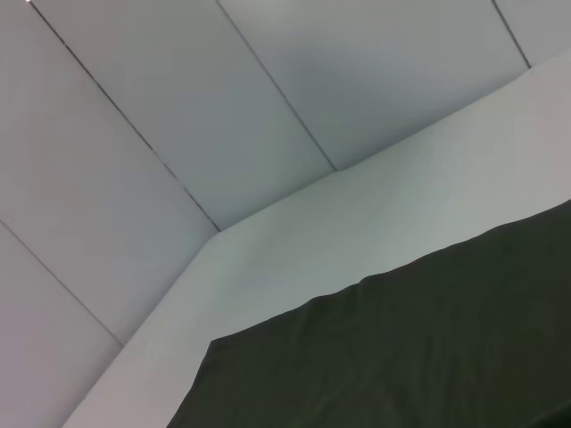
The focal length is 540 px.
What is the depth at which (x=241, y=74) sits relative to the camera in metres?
1.090

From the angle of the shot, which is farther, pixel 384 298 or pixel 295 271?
pixel 295 271

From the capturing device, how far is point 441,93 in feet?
3.128

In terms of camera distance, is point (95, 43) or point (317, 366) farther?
point (95, 43)

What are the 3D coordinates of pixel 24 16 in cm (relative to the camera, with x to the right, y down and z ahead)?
(-55.6, -41.9, 114.1)

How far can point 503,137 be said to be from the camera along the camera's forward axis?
73.6 cm

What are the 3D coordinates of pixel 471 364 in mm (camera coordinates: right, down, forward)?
(138, 113, 415)

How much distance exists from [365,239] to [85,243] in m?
0.609

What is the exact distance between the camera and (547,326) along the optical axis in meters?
0.399

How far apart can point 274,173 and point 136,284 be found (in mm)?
376

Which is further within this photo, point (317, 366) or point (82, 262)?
point (82, 262)

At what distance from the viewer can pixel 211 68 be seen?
111.0cm

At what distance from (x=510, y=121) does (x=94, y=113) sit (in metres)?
0.864

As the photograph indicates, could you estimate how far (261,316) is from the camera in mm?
752

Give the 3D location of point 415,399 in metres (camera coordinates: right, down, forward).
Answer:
(0.096, 0.142, 0.420)

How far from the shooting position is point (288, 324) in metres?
0.673

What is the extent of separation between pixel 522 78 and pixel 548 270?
52.5 centimetres

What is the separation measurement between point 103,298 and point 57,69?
0.503 m

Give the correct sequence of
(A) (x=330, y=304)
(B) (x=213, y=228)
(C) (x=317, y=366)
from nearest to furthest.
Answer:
(C) (x=317, y=366), (A) (x=330, y=304), (B) (x=213, y=228)

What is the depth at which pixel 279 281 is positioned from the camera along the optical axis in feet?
2.681

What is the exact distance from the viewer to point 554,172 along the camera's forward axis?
0.581 metres

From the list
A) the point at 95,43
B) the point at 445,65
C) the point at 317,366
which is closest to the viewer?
the point at 317,366

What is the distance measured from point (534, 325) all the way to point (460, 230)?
206 mm
